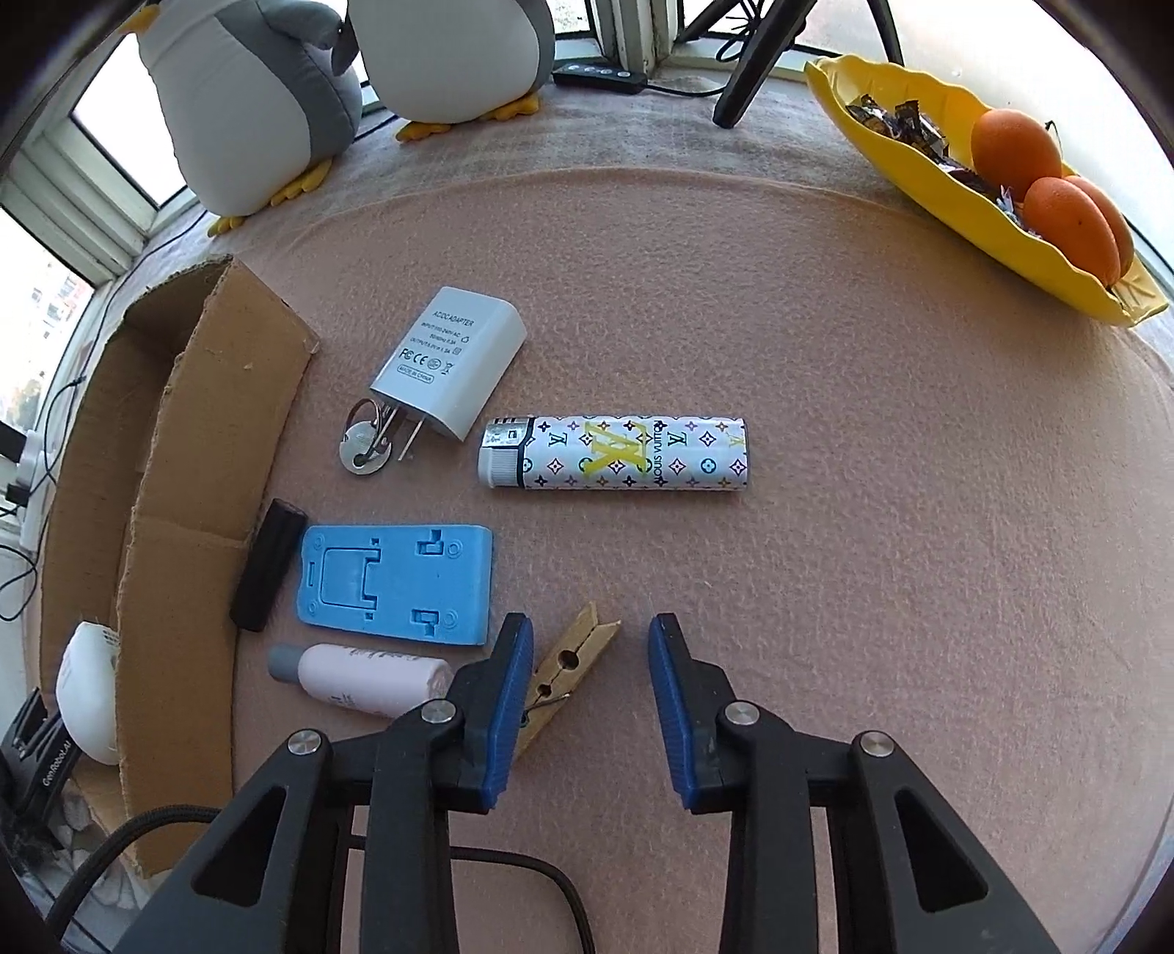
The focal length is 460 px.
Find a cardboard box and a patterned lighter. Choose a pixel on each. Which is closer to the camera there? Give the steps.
Cardboard box: pixel (205, 409), depth ≈ 11.5 cm
Patterned lighter: pixel (523, 452), depth ≈ 13.5 cm
Compare the depths: 11.5 < 13.5
Answer: cardboard box
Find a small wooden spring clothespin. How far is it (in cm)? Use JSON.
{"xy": [569, 660], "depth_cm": 12.7}
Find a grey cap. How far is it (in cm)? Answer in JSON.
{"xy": [283, 657], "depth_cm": 12.6}
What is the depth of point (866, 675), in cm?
11.5
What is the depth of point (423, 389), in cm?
13.2
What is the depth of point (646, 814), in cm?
11.5
